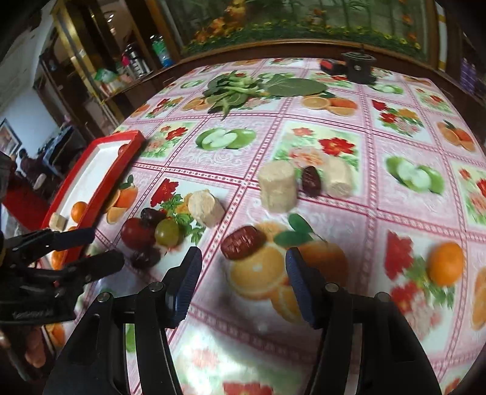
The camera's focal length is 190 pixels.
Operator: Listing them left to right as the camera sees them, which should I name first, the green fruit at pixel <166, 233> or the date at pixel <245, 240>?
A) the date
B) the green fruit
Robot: B)
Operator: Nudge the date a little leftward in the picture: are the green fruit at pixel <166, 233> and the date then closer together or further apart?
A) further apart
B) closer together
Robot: B)
